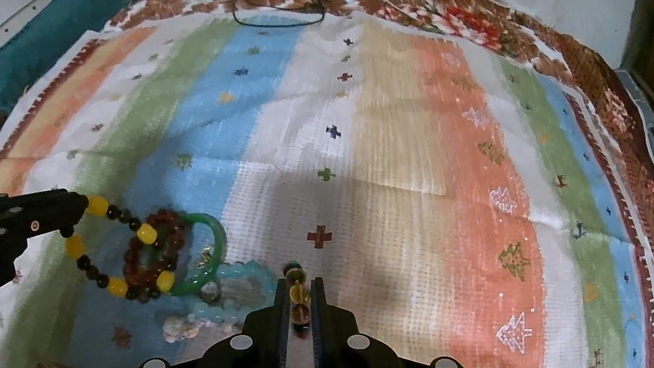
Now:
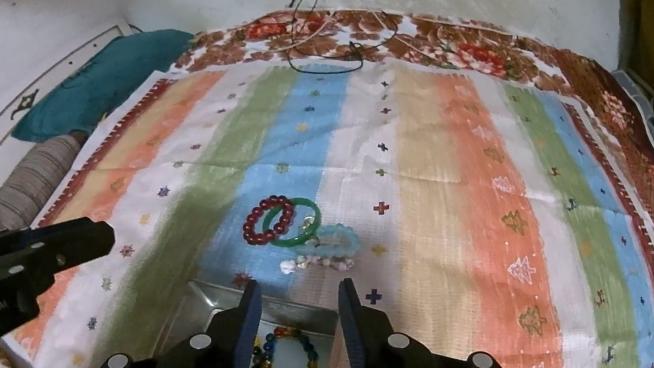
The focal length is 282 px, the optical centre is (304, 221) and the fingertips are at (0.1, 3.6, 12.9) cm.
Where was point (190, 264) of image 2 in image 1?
[66, 309]
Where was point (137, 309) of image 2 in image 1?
[24, 360]
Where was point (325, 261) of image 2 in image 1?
[226, 326]
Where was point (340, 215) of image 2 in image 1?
[254, 246]
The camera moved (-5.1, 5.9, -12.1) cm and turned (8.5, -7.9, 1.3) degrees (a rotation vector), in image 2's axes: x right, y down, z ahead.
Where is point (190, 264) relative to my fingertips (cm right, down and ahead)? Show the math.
Match in image 1: (66, 309)
Lens distortion: too large to triangulate
Estimated depth ≈ 31.5 cm
Right of the camera ≈ -13.5 cm
Down from the camera ≈ 5.1 cm
From the fingertips = (right, down, depth) - fingertips = (-13.5, 5.1, 31.5) - (0.1, 3.6, 12.9) = (-13.6, 1.5, 18.6) cm
Between the fingers? no
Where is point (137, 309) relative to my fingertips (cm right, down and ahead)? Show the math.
Match in image 1: (24, 360)
Lens distortion: too large to triangulate
Estimated depth ≈ 27.8 cm
Right of the camera ≈ -19.6 cm
Down from the camera ≈ 10.3 cm
From the fingertips = (right, down, depth) - fingertips = (-19.6, 10.3, 27.8) - (0.1, 3.6, 12.9) = (-19.7, 6.7, 14.9) cm
Between the fingers? no
